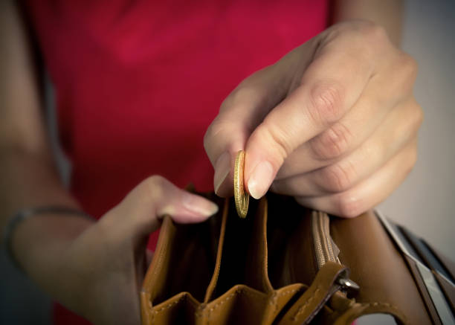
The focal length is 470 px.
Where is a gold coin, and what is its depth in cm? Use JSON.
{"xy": [240, 187], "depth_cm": 17.7}
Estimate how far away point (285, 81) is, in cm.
22.7
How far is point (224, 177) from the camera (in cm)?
19.2
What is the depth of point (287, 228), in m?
0.244
